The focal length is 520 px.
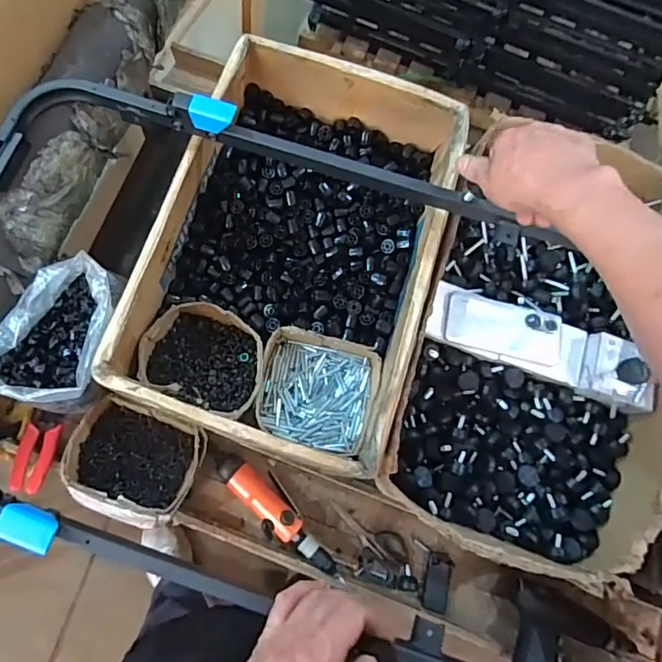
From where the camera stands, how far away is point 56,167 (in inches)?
23.88

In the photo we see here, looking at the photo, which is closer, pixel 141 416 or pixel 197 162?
pixel 197 162

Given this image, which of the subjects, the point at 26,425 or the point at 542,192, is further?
the point at 26,425

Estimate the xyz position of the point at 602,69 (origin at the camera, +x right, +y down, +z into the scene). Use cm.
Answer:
(87.4, -85.7, 170.8)

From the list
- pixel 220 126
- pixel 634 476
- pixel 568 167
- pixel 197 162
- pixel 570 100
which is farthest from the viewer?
pixel 570 100

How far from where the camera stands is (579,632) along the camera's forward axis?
2.623 feet

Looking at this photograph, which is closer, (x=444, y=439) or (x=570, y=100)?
(x=444, y=439)

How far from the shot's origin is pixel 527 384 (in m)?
0.77

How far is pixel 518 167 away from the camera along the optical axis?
0.48m

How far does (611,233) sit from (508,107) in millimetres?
1451

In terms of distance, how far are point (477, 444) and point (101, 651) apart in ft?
3.69

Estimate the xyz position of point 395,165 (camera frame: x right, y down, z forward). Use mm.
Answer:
(100, -267, 820)

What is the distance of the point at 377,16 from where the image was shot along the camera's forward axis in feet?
5.24

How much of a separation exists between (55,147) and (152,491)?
476 mm

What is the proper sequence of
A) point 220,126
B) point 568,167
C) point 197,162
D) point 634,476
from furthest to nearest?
1. point 634,476
2. point 197,162
3. point 220,126
4. point 568,167

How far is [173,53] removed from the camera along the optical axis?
2.964 feet

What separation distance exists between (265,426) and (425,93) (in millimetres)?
513

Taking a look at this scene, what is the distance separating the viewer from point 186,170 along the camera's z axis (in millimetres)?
644

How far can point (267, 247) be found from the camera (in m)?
0.76

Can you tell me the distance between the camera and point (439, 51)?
63.23 inches

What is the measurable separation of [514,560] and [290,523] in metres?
0.28

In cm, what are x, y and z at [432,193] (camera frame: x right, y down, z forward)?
(12.3, -17.2, 64.1)

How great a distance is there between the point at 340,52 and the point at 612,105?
84.2 centimetres
